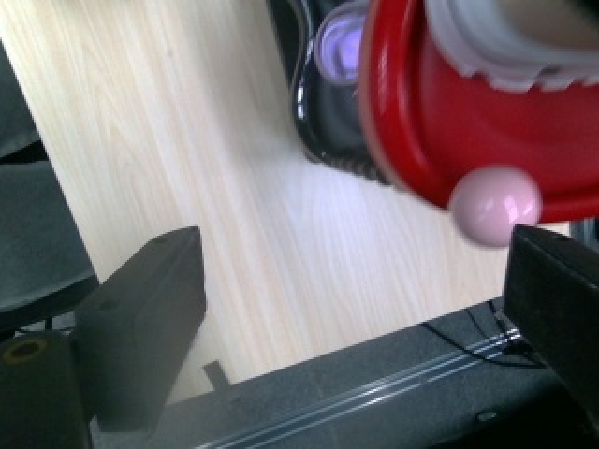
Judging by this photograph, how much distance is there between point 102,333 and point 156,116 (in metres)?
0.418

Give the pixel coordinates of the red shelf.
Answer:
[523,141]

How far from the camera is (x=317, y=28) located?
33.9 centimetres

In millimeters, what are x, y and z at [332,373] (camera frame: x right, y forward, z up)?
(107, 1302, -478)

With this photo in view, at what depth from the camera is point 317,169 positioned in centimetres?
47.7

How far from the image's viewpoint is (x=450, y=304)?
540mm

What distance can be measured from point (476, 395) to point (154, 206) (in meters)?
1.357

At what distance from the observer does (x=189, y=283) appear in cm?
9.2

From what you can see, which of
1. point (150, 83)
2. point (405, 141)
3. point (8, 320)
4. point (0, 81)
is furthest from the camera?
point (8, 320)

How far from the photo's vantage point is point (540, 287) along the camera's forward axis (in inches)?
3.23

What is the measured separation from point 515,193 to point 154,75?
0.397 meters

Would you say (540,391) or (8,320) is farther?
(540,391)

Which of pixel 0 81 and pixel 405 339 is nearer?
pixel 0 81

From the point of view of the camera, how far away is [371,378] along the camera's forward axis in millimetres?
1323

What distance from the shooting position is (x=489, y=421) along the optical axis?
4.651 feet

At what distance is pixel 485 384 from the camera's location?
1381 mm

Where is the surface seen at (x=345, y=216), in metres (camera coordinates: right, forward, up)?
(0.057, 0.494, 0.010)

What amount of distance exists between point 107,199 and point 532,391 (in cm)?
154.9
